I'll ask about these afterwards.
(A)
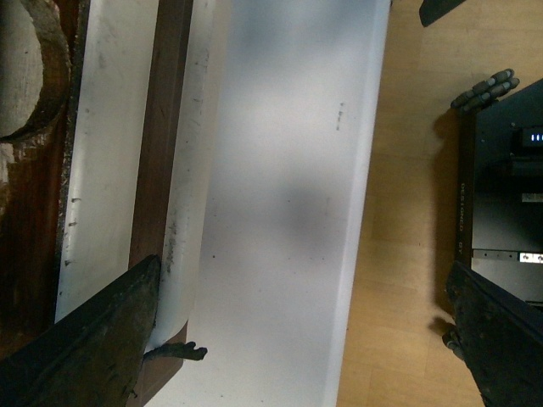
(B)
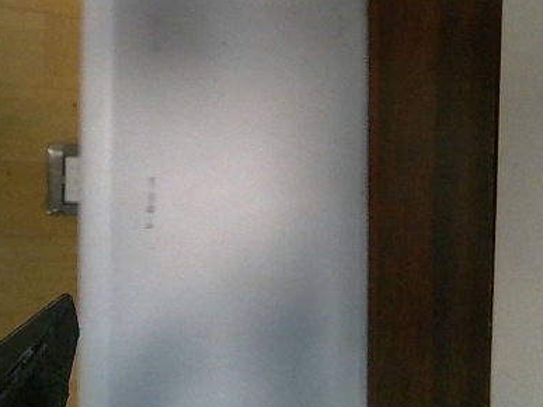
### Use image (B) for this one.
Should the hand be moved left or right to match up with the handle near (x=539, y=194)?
right

